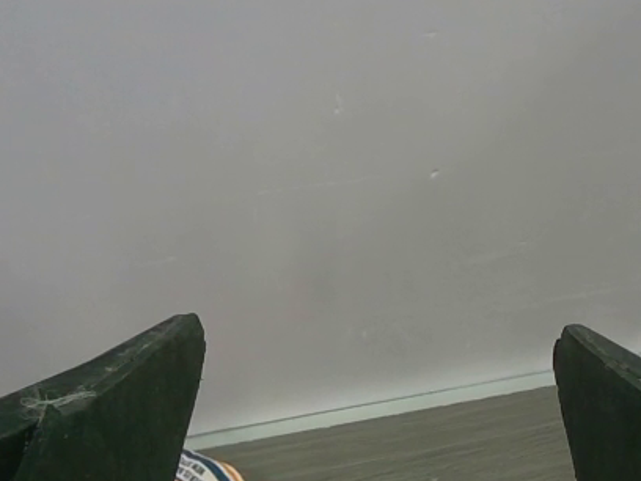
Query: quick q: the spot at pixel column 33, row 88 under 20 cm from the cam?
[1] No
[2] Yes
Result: [1] No
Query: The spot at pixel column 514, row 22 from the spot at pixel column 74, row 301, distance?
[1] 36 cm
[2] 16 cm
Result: [1] 36 cm
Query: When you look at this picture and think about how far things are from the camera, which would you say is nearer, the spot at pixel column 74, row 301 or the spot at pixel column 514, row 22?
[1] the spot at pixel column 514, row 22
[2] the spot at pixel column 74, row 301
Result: [1] the spot at pixel column 514, row 22
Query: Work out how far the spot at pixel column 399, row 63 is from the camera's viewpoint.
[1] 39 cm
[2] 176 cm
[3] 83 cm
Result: [1] 39 cm
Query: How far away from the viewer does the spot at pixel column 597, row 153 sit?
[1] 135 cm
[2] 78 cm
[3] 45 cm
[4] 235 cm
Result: [3] 45 cm
